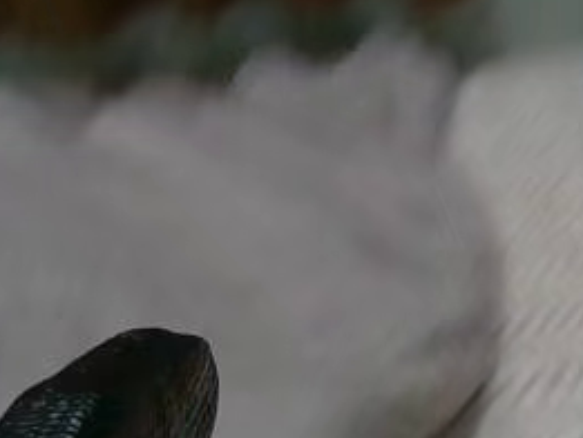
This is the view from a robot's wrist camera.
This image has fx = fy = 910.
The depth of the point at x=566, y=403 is 0.527 m.
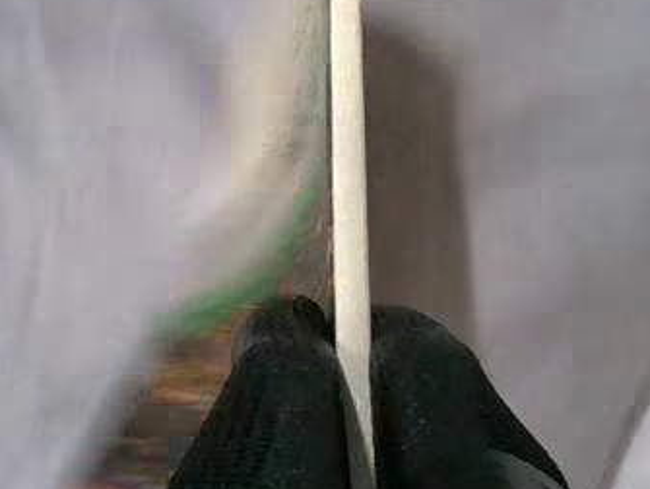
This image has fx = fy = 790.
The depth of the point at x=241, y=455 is 0.065 m.
